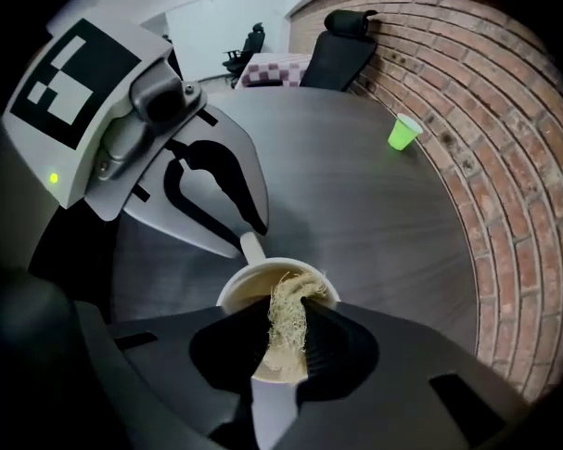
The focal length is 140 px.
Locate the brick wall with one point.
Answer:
(488,153)

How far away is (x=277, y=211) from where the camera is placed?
0.215 meters

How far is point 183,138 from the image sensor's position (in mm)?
78

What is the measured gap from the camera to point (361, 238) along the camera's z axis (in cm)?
20.3

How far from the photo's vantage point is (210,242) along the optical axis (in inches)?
4.17

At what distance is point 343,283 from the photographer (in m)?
0.179

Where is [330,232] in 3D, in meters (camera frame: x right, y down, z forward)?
(0.074, 0.011, 0.205)

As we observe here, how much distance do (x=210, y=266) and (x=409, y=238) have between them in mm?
339

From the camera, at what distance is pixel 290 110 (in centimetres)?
33.1

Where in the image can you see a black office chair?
(338, 45)

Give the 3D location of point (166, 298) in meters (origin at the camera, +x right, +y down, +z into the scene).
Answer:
(-0.170, 0.107, 0.159)

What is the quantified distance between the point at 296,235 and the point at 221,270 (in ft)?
0.382

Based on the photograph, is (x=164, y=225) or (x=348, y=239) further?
(x=348, y=239)

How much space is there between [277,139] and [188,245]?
0.877 feet

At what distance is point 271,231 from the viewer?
7.98 inches

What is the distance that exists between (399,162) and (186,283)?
0.508 m

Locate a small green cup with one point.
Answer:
(404, 131)

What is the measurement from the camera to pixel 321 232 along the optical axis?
0.204 metres

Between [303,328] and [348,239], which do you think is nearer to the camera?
[303,328]

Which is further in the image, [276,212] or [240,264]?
[276,212]
